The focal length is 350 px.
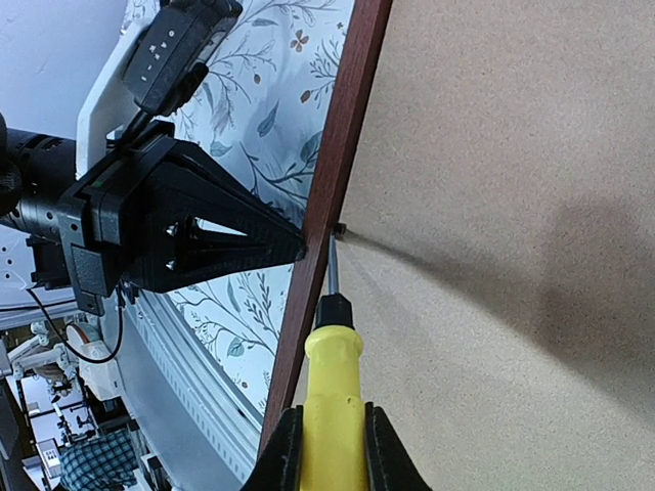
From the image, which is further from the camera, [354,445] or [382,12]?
[382,12]

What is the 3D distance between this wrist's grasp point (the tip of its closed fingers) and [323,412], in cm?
1.7

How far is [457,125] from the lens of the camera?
0.396 feet

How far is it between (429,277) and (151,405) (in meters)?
0.574

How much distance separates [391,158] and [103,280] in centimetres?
13.2

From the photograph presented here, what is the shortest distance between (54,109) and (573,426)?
0.754 meters

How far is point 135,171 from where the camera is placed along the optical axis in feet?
0.425

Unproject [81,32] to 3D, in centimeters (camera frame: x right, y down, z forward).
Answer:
(-43.2, -36.9, 42.3)

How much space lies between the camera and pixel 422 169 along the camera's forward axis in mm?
133

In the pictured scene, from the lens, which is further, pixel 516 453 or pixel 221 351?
pixel 221 351

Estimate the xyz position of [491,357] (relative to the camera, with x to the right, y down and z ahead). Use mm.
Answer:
(64, 45, 123)

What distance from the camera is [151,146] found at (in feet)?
0.533

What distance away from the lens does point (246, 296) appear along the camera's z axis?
0.244 meters

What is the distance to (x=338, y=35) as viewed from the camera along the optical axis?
160 millimetres

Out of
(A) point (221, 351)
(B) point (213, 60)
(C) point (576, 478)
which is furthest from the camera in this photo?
(A) point (221, 351)

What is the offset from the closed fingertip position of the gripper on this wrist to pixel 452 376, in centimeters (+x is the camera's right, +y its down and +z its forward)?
(5.1, 0.4, 4.2)

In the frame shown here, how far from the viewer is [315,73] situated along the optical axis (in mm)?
173

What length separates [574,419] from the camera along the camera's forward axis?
0.099 meters

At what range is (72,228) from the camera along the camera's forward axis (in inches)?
4.29

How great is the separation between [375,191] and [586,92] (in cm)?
9.5

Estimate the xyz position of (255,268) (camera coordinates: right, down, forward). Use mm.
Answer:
(-37, 13, 174)

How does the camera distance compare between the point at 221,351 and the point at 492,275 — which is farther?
the point at 221,351

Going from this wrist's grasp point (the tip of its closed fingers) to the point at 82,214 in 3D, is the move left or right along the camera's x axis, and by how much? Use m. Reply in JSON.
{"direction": "left", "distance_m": 0.093}

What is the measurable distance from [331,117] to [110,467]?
2738 mm

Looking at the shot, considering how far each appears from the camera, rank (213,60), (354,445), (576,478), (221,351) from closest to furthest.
1. (354,445)
2. (576,478)
3. (213,60)
4. (221,351)

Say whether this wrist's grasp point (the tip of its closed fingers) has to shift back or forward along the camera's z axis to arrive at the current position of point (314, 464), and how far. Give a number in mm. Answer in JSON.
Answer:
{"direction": "back", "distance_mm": 23}

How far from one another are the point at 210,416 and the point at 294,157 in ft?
0.954
